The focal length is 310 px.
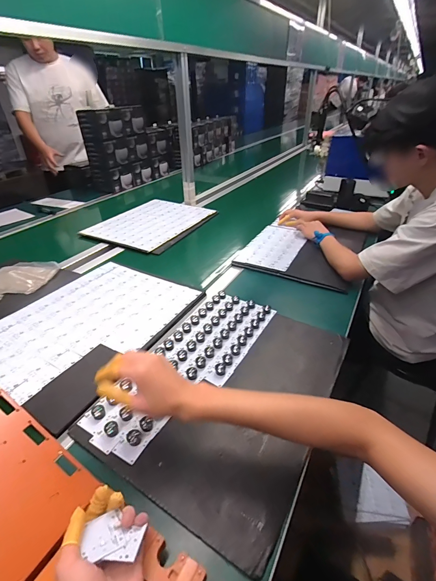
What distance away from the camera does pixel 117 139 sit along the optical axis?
1583 millimetres

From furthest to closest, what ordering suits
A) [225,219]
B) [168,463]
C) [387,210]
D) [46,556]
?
1. [225,219]
2. [387,210]
3. [168,463]
4. [46,556]

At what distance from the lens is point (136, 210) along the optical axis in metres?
1.41

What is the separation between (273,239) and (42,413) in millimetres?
855

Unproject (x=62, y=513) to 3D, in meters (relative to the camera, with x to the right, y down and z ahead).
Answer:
(-0.191, 0.273, 0.374)

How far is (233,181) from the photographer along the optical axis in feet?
6.19

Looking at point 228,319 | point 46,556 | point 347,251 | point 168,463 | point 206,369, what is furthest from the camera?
point 347,251

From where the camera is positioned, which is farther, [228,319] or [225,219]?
[225,219]

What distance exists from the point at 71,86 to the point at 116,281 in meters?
1.59

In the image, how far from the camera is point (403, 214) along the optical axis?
100.1cm

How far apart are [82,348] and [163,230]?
64.9 centimetres

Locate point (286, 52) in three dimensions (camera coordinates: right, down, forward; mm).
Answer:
(422, -1462, 1875)

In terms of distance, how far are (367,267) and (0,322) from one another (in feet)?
3.05

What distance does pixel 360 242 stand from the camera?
1.15m

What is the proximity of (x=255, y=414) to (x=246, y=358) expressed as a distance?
0.775 feet

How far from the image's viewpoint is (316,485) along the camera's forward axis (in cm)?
87.1

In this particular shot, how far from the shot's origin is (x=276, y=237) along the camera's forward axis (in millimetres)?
1107

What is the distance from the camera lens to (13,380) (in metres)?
0.59

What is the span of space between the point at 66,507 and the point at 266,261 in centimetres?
77.6

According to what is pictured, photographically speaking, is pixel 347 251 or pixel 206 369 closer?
pixel 206 369

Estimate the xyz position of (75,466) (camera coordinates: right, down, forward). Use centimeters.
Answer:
(-19.2, 23.7, 41.2)

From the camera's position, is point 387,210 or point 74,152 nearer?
point 387,210

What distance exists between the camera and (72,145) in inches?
71.87
